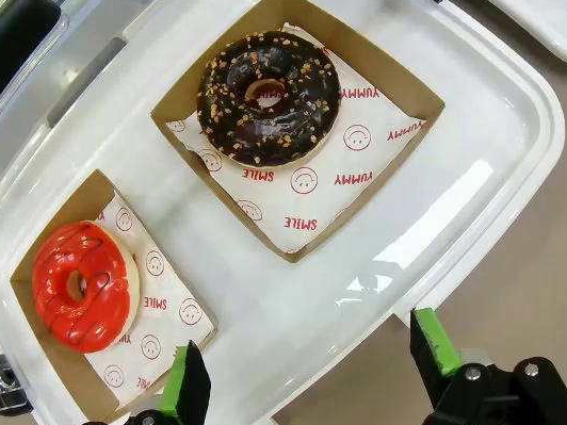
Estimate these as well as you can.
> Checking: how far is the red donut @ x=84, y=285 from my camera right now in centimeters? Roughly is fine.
Maybe 25 cm.
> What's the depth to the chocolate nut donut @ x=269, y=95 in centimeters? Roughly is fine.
Estimated at 24 cm.
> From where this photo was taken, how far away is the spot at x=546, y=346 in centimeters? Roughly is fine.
Approximately 21 cm.
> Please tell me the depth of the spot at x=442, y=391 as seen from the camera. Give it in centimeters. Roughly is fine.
I'd estimate 9 cm.
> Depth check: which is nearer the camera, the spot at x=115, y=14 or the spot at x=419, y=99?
The closer one is the spot at x=419, y=99.
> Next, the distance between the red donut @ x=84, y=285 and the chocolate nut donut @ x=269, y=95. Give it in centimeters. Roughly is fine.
I get 18 cm.
